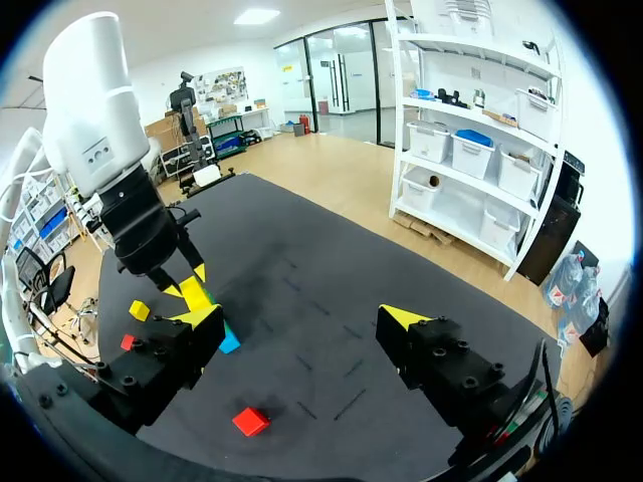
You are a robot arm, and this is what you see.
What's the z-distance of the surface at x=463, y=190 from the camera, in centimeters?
About 139.4 cm.
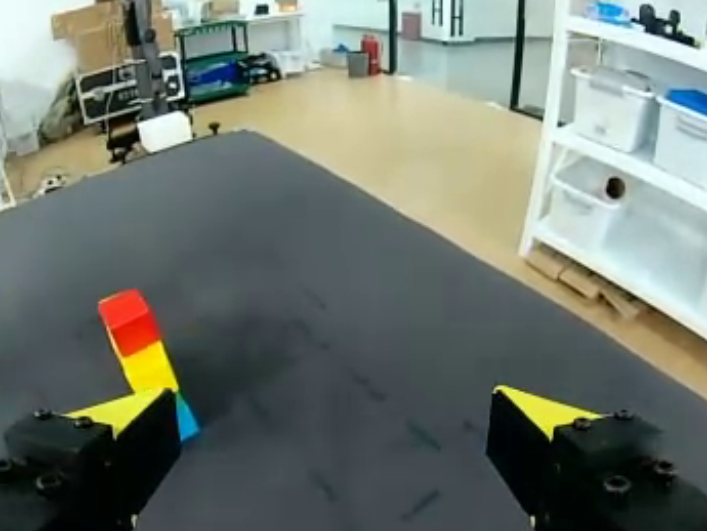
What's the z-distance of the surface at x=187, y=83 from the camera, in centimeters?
About 340.3 cm.
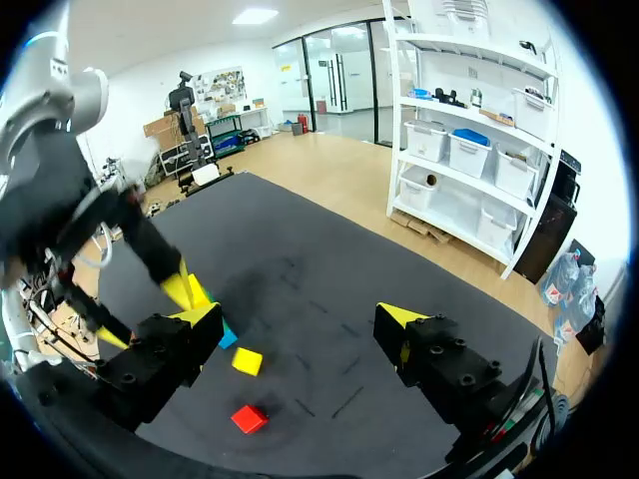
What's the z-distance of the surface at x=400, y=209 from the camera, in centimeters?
About 152.6 cm.
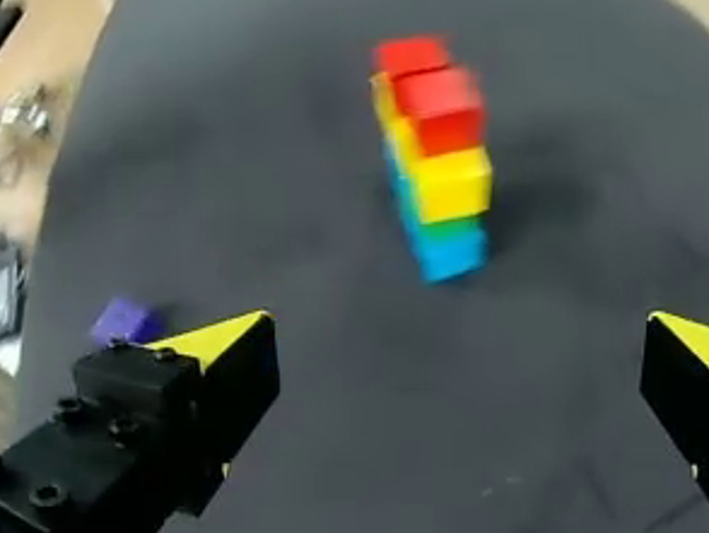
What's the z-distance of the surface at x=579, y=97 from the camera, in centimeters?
About 36.8 cm.
